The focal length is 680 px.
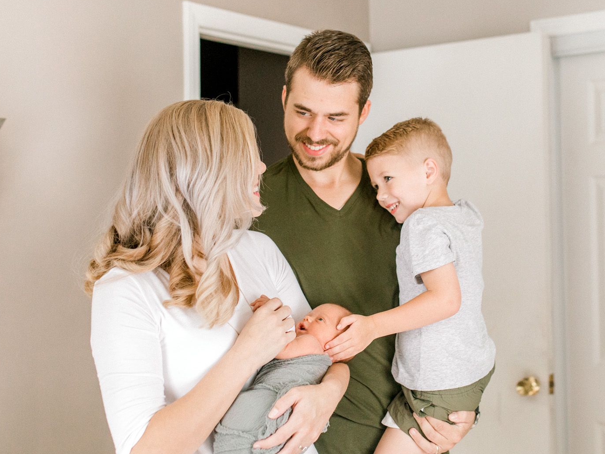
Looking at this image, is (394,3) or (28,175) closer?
(28,175)

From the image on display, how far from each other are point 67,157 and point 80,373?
61cm

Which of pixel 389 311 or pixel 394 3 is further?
pixel 394 3

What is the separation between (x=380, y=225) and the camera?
5.45ft

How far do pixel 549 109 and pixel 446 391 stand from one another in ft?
4.75

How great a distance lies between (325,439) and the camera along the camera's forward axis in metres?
1.57

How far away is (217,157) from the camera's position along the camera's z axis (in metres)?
1.11

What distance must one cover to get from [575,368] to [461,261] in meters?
1.38

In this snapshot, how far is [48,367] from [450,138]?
5.07 feet

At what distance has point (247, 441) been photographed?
1047 millimetres

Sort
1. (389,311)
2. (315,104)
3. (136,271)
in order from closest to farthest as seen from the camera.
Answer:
(136,271)
(389,311)
(315,104)

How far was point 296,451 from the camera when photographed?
1.10 metres

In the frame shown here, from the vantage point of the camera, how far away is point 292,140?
5.36ft

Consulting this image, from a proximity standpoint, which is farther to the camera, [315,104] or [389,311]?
[315,104]

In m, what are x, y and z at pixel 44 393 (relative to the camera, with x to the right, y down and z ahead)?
(-0.70, 0.45, 1.90)

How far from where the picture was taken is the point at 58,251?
6.29ft

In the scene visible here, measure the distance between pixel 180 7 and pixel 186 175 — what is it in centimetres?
128

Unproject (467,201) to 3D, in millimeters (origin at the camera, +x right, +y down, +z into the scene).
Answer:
(393, -59, 1581)

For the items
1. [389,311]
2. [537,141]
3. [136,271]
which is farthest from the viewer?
[537,141]

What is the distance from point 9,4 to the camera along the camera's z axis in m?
1.81

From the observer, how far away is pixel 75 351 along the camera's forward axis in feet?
6.44

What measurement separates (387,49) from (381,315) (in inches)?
73.4

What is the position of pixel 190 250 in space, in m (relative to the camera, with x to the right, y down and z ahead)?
(-0.18, 0.04, 1.11)
